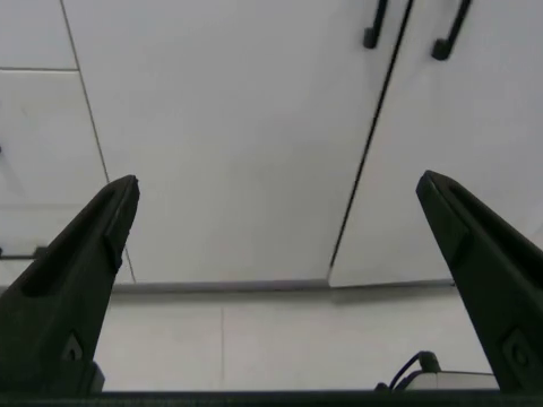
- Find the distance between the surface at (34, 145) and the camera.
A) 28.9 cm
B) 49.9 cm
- B) 49.9 cm
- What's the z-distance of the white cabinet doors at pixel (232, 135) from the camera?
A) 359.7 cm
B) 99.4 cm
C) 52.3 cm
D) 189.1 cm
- C) 52.3 cm
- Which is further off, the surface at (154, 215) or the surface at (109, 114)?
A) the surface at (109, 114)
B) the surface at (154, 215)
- B) the surface at (154, 215)
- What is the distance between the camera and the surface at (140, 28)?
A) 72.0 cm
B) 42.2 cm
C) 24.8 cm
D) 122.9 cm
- B) 42.2 cm
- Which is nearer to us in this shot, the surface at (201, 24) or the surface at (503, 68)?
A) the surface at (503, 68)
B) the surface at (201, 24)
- B) the surface at (201, 24)
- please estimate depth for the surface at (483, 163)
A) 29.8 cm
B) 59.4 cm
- B) 59.4 cm
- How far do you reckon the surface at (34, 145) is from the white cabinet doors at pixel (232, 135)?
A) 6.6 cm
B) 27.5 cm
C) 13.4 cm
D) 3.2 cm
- B) 27.5 cm
